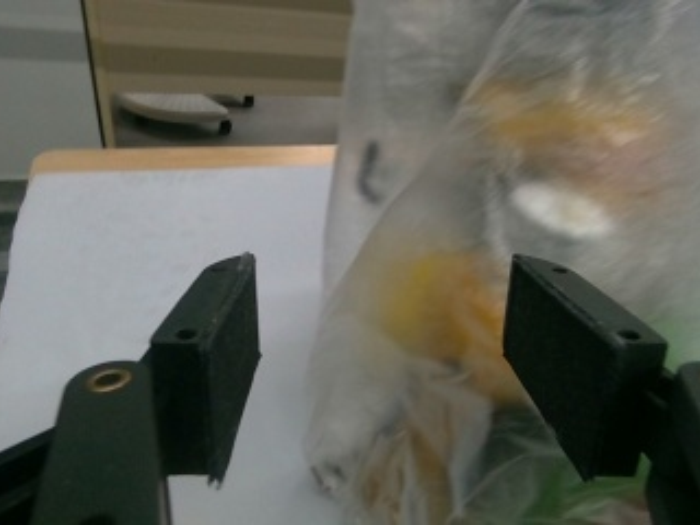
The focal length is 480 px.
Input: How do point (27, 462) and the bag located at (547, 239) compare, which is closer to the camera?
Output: Point (27, 462)
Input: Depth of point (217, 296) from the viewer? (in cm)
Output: 8 centimeters
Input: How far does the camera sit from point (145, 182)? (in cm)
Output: 42 centimeters
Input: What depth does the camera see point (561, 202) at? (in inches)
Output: 6 inches
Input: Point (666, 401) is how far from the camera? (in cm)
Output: 7 centimeters
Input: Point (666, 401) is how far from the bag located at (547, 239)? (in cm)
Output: 8 centimeters
